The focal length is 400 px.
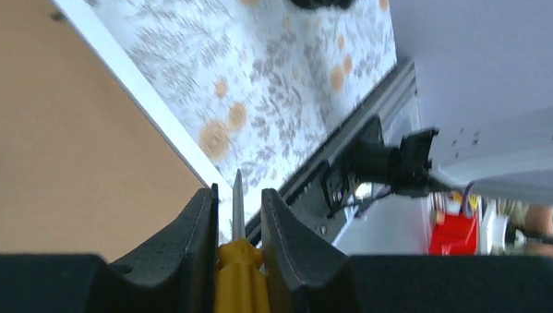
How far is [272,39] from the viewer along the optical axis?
45.8 centimetres

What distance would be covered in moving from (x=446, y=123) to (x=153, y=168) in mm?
741

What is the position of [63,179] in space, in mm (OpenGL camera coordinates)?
(-143, -16, -256)

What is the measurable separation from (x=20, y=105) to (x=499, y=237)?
1.534m

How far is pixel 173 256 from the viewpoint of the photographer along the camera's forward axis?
8.0 cm

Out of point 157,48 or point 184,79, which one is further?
point 184,79

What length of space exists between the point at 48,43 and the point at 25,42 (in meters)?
0.014

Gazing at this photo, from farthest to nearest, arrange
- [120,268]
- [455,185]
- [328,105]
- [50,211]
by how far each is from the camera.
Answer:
[328,105] → [455,185] → [50,211] → [120,268]

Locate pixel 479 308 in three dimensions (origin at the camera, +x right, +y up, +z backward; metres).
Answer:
(0.016, -0.012, -0.033)

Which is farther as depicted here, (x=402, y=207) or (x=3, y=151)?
(x=402, y=207)

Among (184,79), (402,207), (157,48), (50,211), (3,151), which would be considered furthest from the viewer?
(402,207)

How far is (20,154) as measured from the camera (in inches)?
9.18

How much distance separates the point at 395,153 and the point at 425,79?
33.2 centimetres

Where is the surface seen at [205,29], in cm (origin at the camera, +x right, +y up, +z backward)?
(-6.9, 12.2, -37.3)

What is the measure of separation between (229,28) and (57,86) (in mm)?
198

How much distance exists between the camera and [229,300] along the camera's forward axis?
96 mm

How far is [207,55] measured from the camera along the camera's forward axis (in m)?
0.379

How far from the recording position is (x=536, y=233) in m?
1.432

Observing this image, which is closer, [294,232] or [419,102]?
[294,232]

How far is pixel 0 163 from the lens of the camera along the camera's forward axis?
0.225 m

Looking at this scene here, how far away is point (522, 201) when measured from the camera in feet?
2.833

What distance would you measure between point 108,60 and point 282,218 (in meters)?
0.222

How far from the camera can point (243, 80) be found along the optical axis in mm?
424
